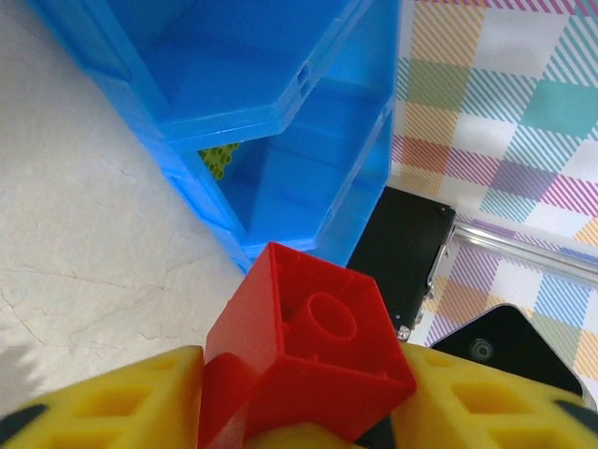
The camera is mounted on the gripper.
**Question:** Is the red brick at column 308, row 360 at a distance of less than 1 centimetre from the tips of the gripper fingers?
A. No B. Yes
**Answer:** A

